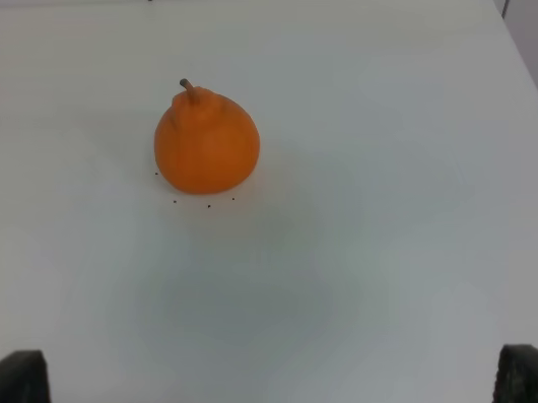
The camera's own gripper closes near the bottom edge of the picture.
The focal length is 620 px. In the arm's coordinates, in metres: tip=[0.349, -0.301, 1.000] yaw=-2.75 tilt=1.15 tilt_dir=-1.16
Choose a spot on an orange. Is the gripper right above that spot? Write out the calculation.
Orange: pixel (207, 145)
Where the gripper would land: below the image
Gap right in the image ~ -0.033 m
Gap up in the image ~ 0.306 m
Image right, in the arm's axes = (cos(yaw), sin(yaw)) = (cos(-2.75), sin(-2.75)) = (-0.924, -0.382)
Image up, in the arm's axes = (-sin(yaw), cos(yaw)) = (0.382, -0.924)
Move = gap right * image right + gap up * image up = -0.033 * (-0.924, -0.382) + 0.306 * (0.382, -0.924) = (0.147, -0.270) m
Goal = tip + move = (0.349, -0.301) + (0.147, -0.270) = (0.496, -0.571) m
Length of the move = sqrt(0.147**2 + (-0.270)**2) = 0.307 m
Lined up (within 0.02 m)? 0.307 >= 0.02, so no
